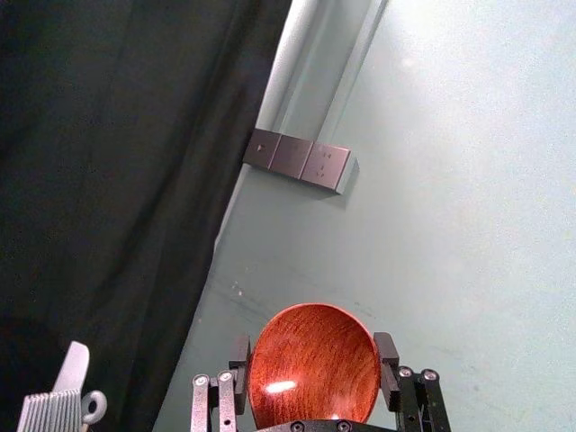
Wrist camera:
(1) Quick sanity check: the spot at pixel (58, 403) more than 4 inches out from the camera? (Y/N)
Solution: Y.
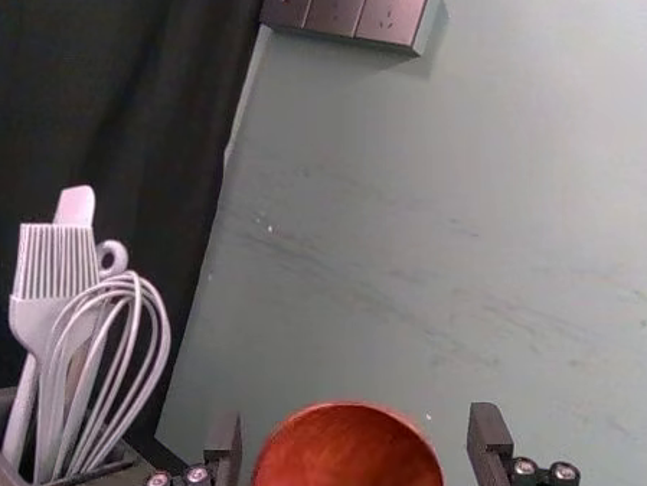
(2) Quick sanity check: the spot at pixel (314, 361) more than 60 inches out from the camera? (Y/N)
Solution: N.
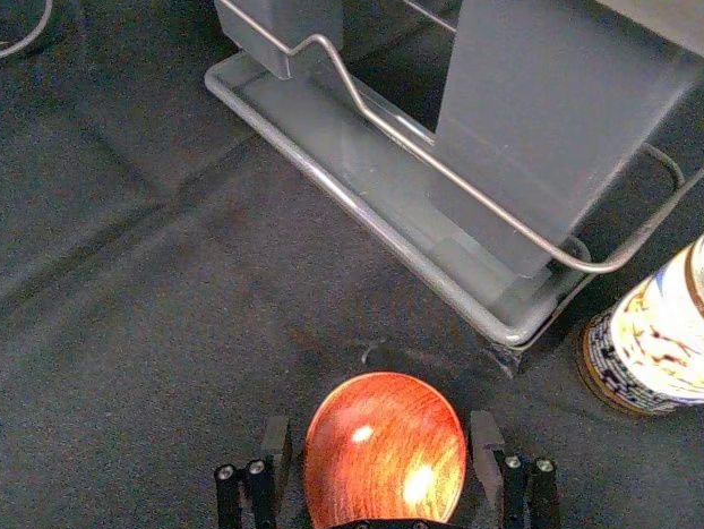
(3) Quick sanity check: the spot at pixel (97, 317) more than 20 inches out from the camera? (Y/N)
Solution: N.
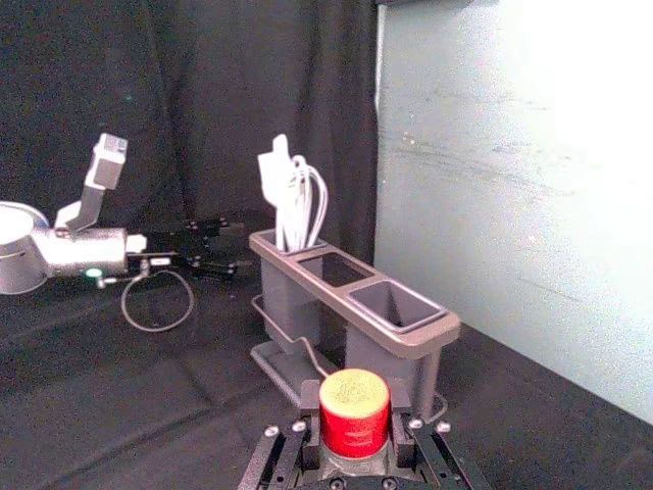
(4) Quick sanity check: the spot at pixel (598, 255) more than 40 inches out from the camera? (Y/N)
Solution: N.
